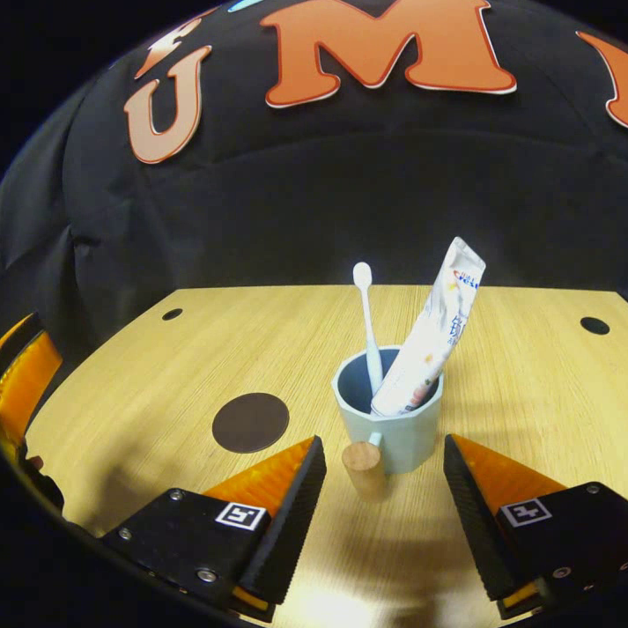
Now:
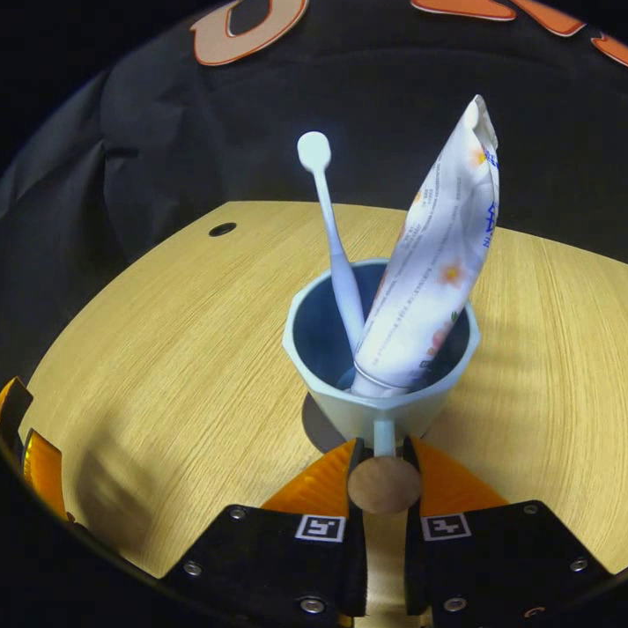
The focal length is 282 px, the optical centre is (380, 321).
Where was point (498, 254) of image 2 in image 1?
hidden
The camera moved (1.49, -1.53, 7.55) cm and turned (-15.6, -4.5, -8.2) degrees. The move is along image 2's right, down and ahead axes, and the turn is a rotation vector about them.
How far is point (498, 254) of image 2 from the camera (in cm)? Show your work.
Match in image 1: hidden, so can't triangulate
Estimated depth ≈ 31.0 cm
